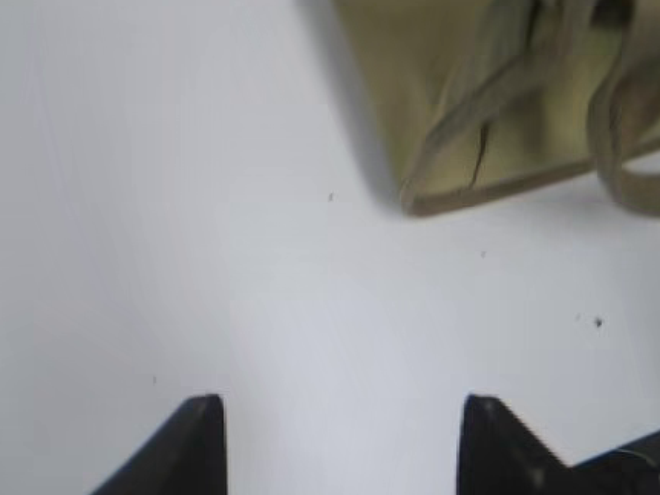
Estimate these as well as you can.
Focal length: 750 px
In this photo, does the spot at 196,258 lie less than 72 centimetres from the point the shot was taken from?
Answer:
Yes.
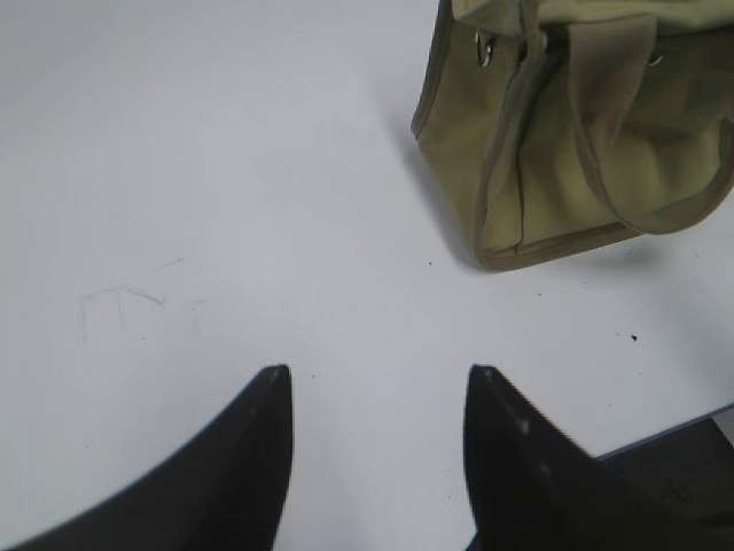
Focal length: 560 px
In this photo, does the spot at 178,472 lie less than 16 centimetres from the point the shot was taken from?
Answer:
Yes.
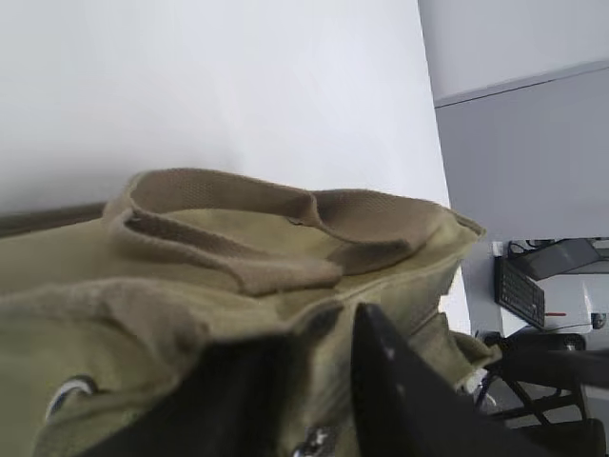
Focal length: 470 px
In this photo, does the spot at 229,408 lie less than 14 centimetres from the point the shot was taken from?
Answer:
Yes.
